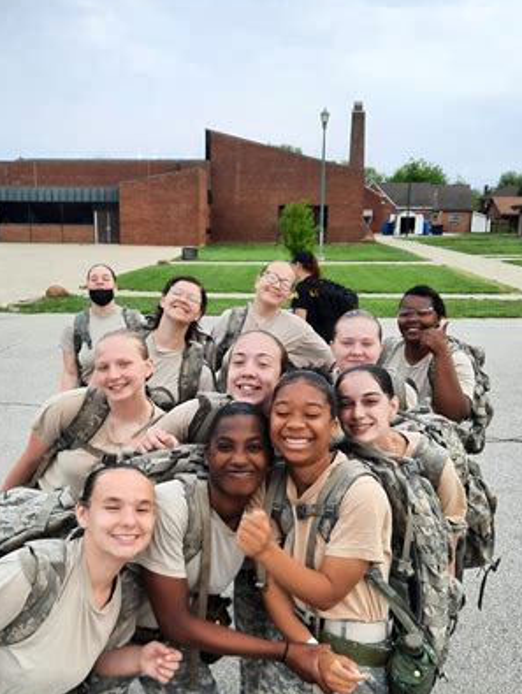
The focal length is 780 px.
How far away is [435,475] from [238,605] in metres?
0.87

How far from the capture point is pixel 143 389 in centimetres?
308

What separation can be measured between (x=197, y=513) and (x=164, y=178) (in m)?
43.1

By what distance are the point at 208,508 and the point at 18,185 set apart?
1982 inches

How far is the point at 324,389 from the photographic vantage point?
225 centimetres

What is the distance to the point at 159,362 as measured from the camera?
3.74 metres

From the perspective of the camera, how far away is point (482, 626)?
426 cm

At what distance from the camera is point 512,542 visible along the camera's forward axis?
17.9 feet

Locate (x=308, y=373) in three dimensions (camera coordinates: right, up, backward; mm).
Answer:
(138, -79, -2301)

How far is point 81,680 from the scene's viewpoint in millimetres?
2102

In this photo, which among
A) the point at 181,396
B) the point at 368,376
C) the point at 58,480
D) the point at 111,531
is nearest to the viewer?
the point at 111,531

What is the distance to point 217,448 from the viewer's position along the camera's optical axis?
7.33 ft

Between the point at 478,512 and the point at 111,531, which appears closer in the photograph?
the point at 111,531

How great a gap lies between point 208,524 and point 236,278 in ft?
69.8

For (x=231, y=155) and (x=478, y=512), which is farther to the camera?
(x=231, y=155)

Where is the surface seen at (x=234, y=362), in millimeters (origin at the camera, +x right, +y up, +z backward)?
(-101, -62, -2964)

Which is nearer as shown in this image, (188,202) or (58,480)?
(58,480)

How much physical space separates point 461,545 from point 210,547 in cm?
120

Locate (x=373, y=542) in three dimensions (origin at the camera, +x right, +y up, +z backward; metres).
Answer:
(0.31, -0.53, -2.11)

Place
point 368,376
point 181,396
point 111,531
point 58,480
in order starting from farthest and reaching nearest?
point 181,396 > point 58,480 > point 368,376 > point 111,531

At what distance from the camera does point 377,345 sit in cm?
344

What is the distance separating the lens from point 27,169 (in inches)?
1978

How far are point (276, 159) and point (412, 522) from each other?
4560cm
